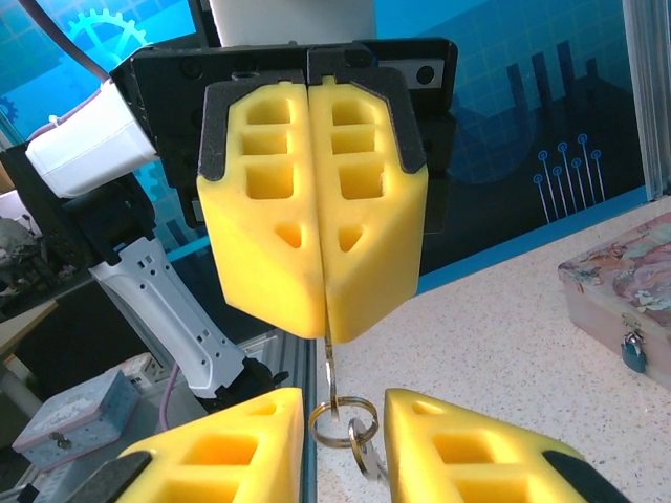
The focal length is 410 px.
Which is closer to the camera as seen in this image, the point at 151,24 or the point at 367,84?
the point at 367,84

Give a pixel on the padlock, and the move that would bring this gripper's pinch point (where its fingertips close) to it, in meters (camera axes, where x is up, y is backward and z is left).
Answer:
(631, 351), offset (-0.066, -0.334, -0.309)

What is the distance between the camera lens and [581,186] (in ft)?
2.542

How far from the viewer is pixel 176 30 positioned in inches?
25.08

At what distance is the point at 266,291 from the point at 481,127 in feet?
2.405

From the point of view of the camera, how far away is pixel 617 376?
0.454 meters

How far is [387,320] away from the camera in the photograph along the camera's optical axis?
730 mm

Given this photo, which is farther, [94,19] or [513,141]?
[513,141]

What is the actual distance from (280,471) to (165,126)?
4.26 inches

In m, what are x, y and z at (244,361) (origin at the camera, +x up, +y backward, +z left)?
(-0.130, -0.506, 0.114)

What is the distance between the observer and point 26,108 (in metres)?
0.674

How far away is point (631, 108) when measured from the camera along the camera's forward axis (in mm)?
722

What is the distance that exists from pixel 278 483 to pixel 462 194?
764mm

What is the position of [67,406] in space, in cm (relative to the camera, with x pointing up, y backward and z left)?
(-28.0, -75.5, 50.1)

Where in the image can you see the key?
[332, 367]

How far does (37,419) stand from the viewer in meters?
0.757

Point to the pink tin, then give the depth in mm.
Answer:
(619, 284), 454 mm

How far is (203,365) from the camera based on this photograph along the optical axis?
0.466 metres

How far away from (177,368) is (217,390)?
0.060m

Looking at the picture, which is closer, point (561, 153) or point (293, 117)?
point (293, 117)
